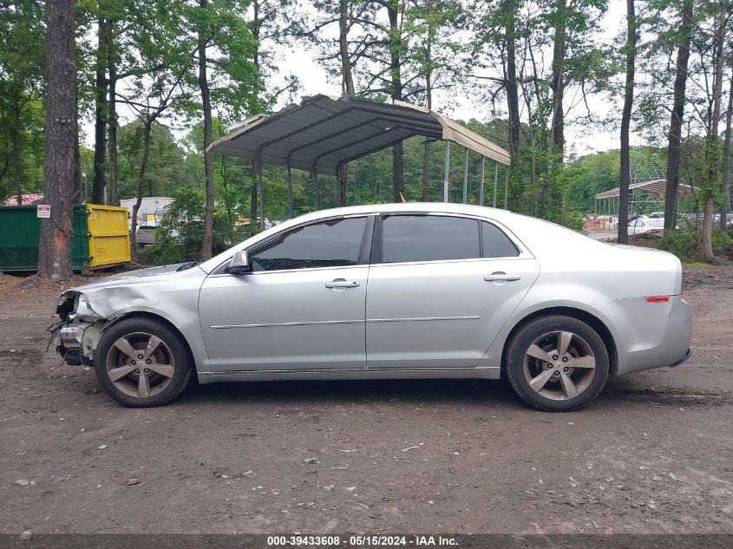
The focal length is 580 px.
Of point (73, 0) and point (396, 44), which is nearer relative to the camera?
point (73, 0)

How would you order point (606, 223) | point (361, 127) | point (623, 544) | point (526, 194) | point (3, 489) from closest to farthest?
point (623, 544), point (3, 489), point (361, 127), point (526, 194), point (606, 223)

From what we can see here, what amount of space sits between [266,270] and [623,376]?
3.53 m

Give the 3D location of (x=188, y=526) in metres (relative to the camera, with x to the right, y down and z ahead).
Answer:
(-0.89, 1.26, 2.93)

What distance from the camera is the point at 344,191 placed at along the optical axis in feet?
64.3

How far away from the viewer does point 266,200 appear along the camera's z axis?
2266cm

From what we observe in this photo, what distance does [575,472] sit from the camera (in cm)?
347

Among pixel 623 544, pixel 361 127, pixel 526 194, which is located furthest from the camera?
pixel 526 194

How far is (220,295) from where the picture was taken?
15.2 ft

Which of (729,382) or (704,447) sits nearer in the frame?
(704,447)

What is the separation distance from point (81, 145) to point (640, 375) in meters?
31.1

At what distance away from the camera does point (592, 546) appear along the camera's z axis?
2703mm

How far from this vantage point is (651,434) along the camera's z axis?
4.06 meters

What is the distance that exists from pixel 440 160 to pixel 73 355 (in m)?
46.0

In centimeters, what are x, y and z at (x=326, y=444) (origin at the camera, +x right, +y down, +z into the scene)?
(-27, 115, 395)

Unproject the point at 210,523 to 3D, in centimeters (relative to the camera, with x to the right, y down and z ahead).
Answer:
(-79, 126, 296)

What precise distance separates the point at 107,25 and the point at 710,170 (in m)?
18.7

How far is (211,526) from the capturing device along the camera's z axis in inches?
115

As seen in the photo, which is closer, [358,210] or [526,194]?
[358,210]

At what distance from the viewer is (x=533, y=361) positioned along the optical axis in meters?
4.51

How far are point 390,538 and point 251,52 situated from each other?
16.8 metres

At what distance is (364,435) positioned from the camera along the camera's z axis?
162 inches

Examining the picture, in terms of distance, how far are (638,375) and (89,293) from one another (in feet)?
16.4
